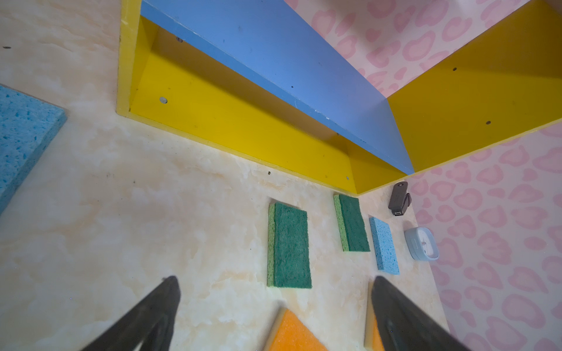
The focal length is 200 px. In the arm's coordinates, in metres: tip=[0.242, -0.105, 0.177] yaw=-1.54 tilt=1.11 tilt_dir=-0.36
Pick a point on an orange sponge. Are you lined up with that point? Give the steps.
Orange sponge: at (291, 337)
Going straight down, the gripper lands at: (175, 293)
Offset right in the picture ≈ 0.147 m
Offset up in the picture ≈ -0.047 m
Picture right, in the arm's axes = (cos(yaw), sin(yaw)) = (cos(-1.54), sin(-1.54)) = (0.031, -1.000)
Picture up, in the arm's axes = (-sin(yaw), cos(yaw)) = (1.000, 0.031)
Move = offset right * picture right + offset up * picture up = 0.147 * (0.031, -1.000) + (-0.047) * (1.000, 0.031) = (-0.042, -0.148) m
New position = tip + move = (0.242, -0.105) + (-0.042, -0.148) = (0.200, -0.253) m
Distance to move = sqrt((-0.042)^2 + (-0.148)^2) = 0.154 m
Lined up (within 0.02 m)? 0.154 >= 0.02, so no
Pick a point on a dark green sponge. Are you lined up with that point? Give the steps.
Dark green sponge: at (287, 228)
Going straight down, the gripper lands at: (175, 293)
Offset right in the picture ≈ 0.147 m
Offset up in the picture ≈ 0.085 m
Picture right, in the arm's axes = (cos(yaw), sin(yaw)) = (cos(-1.54), sin(-1.54)) = (0.031, -1.000)
Picture up, in the arm's axes = (-sin(yaw), cos(yaw)) = (1.000, 0.031)
Move = offset right * picture right + offset up * picture up = 0.147 * (0.031, -1.000) + 0.085 * (1.000, 0.031) = (0.090, -0.144) m
New position = tip + move = (0.242, -0.105) + (0.090, -0.144) = (0.332, -0.249) m
Distance to move = sqrt(0.090^2 + (-0.144)^2) = 0.170 m
Lined up (within 0.02 m)? 0.170 >= 0.02, so no
